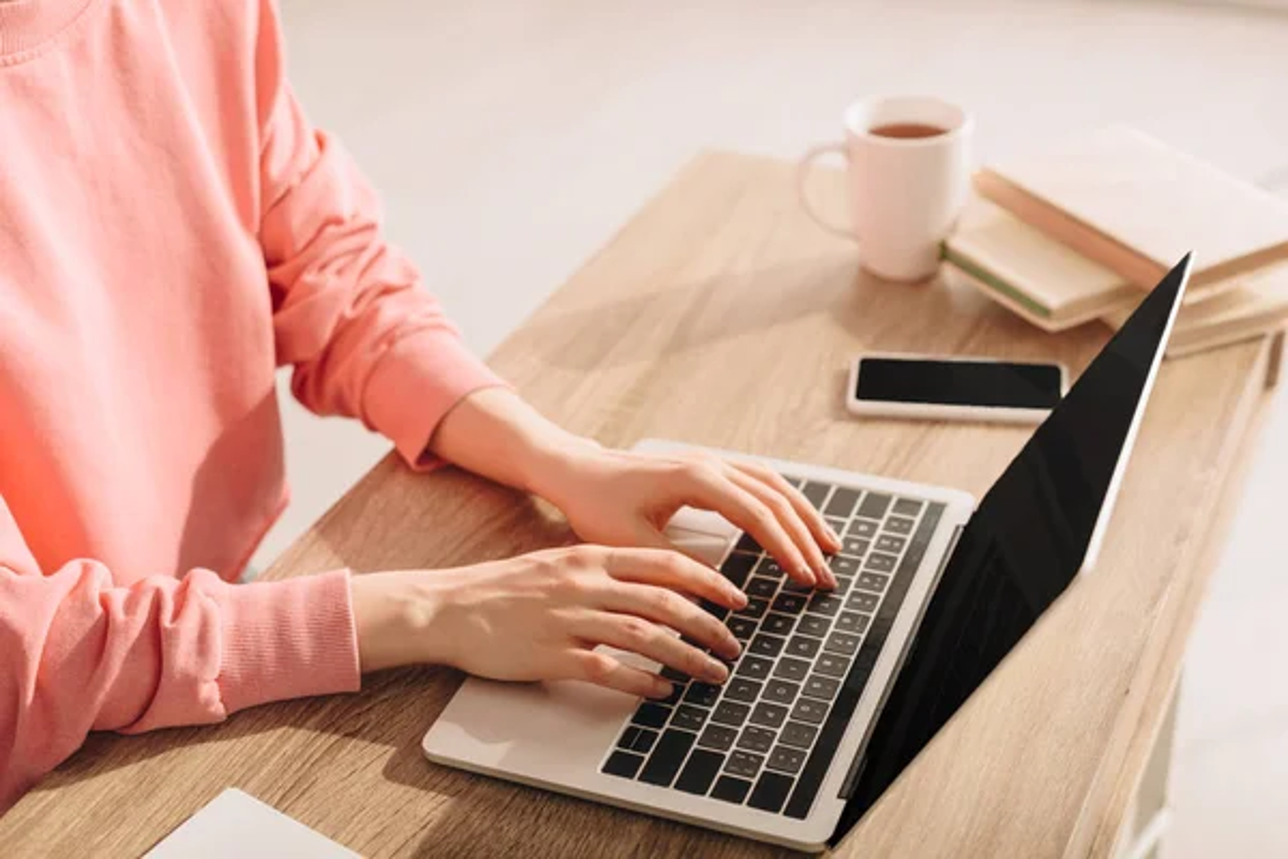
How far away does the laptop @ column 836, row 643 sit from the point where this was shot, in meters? ~1.222 m.
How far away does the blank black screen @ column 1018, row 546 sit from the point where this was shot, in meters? ~1.127 m.
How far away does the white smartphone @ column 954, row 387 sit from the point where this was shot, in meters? ~1.416 m.
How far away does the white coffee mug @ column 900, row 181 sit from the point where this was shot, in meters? ~1.505 m.
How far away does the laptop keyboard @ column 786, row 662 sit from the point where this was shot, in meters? ~1.212 m.
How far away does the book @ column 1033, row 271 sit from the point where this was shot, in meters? ~1.467 m.
